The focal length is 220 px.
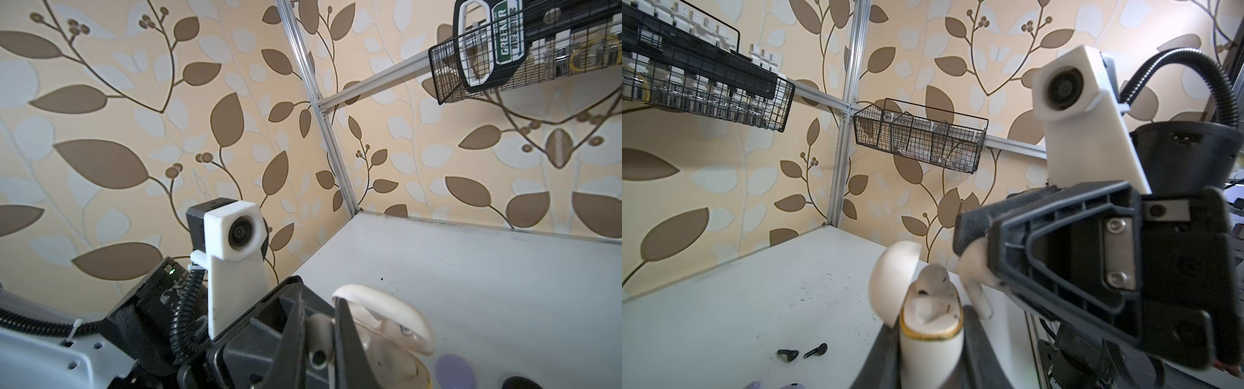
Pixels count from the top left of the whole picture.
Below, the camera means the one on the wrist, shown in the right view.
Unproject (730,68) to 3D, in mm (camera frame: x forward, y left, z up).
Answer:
(313, 293, 170)

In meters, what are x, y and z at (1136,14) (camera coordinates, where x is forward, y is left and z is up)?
(0.554, -0.522, 0.432)

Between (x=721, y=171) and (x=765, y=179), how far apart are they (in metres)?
0.103

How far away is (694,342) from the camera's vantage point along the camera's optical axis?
1.088ft

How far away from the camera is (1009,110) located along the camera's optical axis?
0.657 m

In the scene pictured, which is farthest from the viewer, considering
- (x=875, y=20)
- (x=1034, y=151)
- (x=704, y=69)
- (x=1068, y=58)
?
(x=875, y=20)

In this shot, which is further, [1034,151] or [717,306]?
[1034,151]

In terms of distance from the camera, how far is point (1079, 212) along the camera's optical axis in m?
0.090

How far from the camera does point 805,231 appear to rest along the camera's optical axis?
2.466 ft

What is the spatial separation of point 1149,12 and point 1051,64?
2.387ft

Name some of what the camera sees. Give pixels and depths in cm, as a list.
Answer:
- white charging case [929, 340]: 6.5 cm

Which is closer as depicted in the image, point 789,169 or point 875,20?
point 789,169

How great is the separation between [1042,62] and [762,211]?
0.870m

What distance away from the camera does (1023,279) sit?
72mm

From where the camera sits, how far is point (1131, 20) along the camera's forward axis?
1.831ft

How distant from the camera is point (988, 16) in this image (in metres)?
0.645

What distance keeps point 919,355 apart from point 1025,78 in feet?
2.404

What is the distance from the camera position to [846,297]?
492mm
